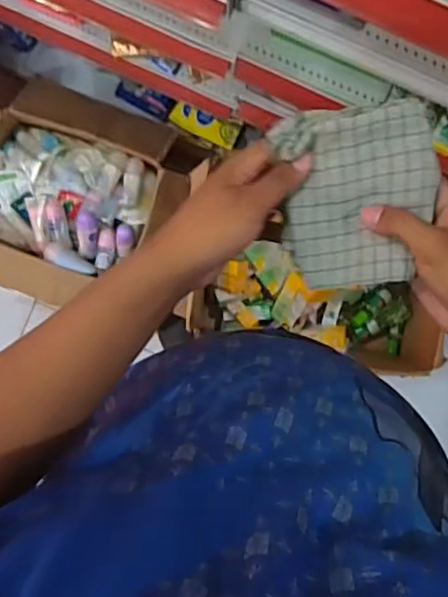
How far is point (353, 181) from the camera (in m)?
0.426
